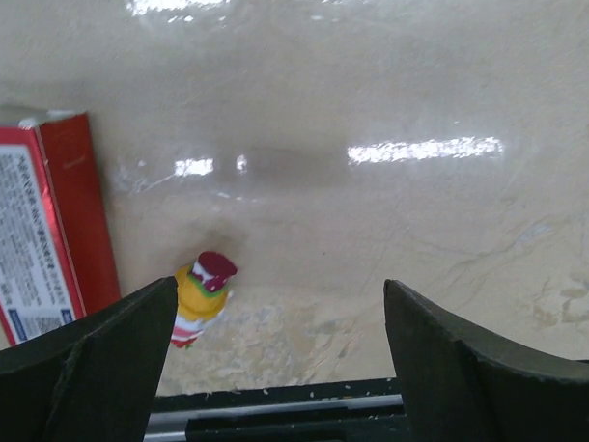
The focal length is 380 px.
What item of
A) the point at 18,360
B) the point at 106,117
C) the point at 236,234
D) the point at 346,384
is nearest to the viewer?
the point at 18,360

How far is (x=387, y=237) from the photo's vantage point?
0.235 metres

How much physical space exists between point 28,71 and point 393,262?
0.754 ft

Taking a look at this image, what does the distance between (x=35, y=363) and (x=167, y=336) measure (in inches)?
2.65

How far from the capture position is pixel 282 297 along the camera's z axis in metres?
0.254

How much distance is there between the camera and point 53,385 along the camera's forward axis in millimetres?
72

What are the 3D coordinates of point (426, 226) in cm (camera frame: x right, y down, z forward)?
(8.2, 0.3, 23.2)

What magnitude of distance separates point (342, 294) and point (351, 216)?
58 mm

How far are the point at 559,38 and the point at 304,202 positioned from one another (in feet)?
0.513

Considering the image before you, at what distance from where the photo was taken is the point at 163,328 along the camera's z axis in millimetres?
131

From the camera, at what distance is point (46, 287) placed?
0.642ft

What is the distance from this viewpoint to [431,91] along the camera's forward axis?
198 millimetres

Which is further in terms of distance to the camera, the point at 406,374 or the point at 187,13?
the point at 187,13

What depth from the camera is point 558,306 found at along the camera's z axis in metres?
0.263

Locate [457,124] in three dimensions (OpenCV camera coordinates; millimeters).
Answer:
(90, -53, 206)

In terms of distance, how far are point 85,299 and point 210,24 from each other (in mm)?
158

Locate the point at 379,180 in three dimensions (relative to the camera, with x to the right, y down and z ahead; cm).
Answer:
(5.0, -2.3, 21.9)

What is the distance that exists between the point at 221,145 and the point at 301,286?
10.5 cm

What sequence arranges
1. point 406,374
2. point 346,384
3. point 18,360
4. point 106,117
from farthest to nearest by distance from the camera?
point 346,384 → point 106,117 → point 406,374 → point 18,360

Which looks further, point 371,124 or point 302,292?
point 302,292

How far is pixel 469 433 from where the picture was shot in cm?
7.3

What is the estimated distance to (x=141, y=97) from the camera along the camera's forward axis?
7.74 inches

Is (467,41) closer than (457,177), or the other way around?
(467,41)
